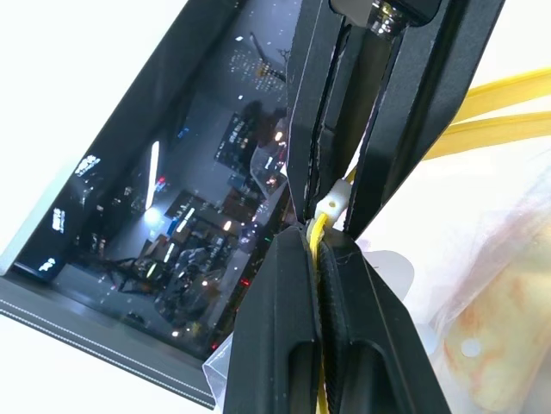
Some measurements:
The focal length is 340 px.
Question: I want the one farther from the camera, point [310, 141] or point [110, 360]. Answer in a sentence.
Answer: Point [110, 360] is further.

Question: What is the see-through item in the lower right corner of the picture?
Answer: A clear plastic bag

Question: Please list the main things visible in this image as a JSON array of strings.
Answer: ["black gripper fingers", "white slider", "yellow strips", "clear plastic bag", "glossy dark panel", "white surface"]

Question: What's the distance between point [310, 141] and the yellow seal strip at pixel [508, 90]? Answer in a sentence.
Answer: It comes to 5.0 cm.

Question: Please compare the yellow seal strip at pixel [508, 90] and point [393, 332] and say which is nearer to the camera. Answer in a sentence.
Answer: Pretty sure it's point [393, 332].

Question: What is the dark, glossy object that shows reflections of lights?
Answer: It appears to be a glossy black panel or screen.

